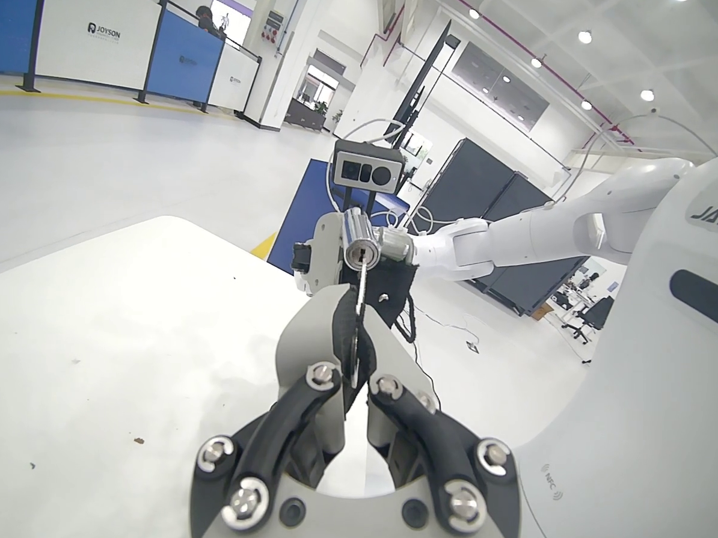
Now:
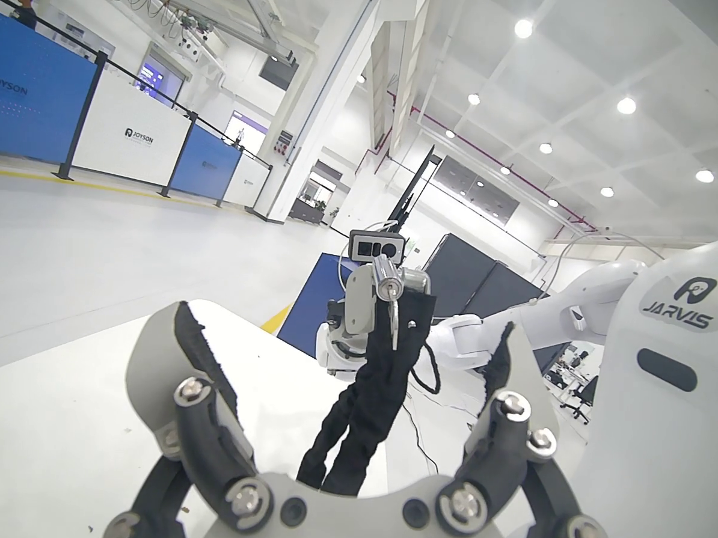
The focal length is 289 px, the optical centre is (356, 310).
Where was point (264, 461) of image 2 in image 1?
[233, 387]
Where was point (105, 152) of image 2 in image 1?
[69, 54]
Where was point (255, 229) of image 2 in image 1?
[247, 138]
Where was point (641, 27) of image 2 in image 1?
out of view
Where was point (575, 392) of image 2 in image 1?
[579, 313]
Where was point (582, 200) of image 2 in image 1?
[619, 104]
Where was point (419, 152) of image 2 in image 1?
[435, 37]
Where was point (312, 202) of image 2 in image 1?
[312, 103]
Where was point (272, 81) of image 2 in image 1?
out of view
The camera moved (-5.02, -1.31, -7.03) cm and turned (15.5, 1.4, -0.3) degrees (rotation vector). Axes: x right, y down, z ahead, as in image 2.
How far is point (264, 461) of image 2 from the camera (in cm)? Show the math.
In image 1: (233, 387)
Lens distortion: small
Corrected for the turn = (233, 387) rotated by (-15.5, -1.4, 0.3) degrees = (208, 480)
Disparity in x = 208 - 264 = -56 px
Pixels from centre = 208 - 356 = -148 px
Depth = (focal length × move right - pixels from centre × move ahead) / disparity = (289 × (-5.02) - (-148) × (-7.03)) / (-56) = (-1450.78 - 1040.44) / (-56) = -2491.22 / (-56) = 44.5 cm
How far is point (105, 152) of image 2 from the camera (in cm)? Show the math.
In image 1: (69, 54)
Lens distortion: too large to triangulate
Depth ≈ 278.7 cm
